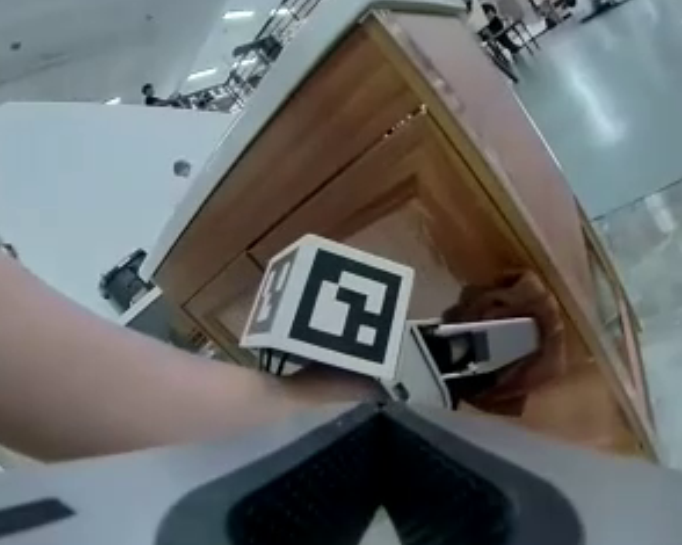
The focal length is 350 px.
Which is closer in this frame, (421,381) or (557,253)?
(421,381)

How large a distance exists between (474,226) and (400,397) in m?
0.149

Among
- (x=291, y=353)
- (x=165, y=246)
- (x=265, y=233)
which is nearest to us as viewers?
(x=291, y=353)

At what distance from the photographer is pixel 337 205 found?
31.0 centimetres

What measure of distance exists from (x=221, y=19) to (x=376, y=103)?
23.835 feet

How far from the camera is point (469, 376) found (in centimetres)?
22.4

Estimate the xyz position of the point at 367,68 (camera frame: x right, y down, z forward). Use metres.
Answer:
(0.016, -0.143, 0.221)

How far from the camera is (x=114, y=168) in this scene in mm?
3884

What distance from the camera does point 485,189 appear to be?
0.237 metres

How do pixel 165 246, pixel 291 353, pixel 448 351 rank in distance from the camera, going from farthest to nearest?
1. pixel 165 246
2. pixel 448 351
3. pixel 291 353

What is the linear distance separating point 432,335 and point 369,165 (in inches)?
5.62

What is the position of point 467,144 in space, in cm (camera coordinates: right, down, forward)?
(8.8, -8.9, 22.4)

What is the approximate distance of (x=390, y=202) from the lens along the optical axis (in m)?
0.284

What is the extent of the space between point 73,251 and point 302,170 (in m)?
4.065

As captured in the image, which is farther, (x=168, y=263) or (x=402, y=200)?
(x=168, y=263)

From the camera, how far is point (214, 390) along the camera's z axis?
177mm

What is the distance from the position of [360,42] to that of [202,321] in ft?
1.720

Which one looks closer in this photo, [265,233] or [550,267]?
[550,267]

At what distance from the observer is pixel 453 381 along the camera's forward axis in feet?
0.708

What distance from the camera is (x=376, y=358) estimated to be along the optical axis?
17.6 centimetres

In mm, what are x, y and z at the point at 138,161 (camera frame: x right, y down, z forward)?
(-2625, -1363, 4099)

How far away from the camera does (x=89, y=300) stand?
316.7 centimetres

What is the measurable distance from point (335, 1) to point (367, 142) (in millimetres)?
105
